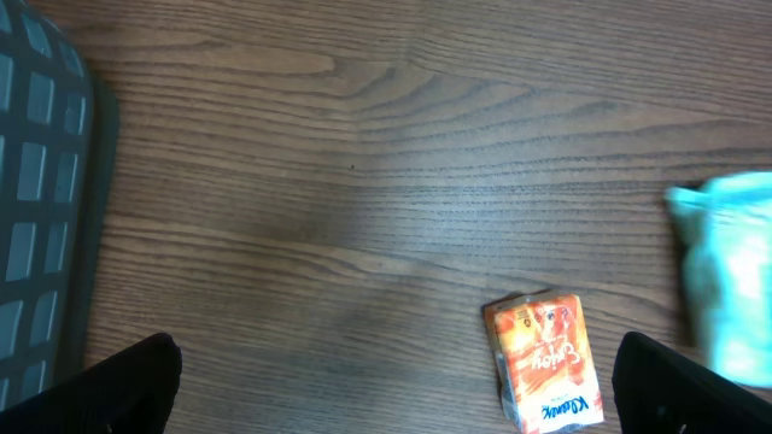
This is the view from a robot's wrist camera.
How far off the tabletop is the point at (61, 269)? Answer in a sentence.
Relative to the tabletop, the height of the point at (61, 269) is 44 millimeters.

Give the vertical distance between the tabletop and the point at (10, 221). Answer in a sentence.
Measured up from the tabletop, the point at (10, 221) is at 82 millimeters.

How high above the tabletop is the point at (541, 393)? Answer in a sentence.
The point at (541, 393) is 33 millimeters above the tabletop.

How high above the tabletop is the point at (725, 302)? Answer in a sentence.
Relative to the tabletop, the height of the point at (725, 302) is 20 millimeters.

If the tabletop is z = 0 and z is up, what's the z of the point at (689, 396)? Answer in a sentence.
Measured up from the tabletop, the point at (689, 396) is at 183 millimeters.

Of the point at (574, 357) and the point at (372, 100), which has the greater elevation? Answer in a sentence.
The one that's higher is the point at (574, 357).

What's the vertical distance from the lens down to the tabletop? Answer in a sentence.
The lens's height over the tabletop is 252 millimeters.

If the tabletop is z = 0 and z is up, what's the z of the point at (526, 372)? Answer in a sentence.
Relative to the tabletop, the height of the point at (526, 372) is 32 millimeters.

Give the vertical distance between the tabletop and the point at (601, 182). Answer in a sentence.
Relative to the tabletop, the height of the point at (601, 182) is 0 millimeters.

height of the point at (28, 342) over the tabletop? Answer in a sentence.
The point at (28, 342) is 60 millimeters above the tabletop.

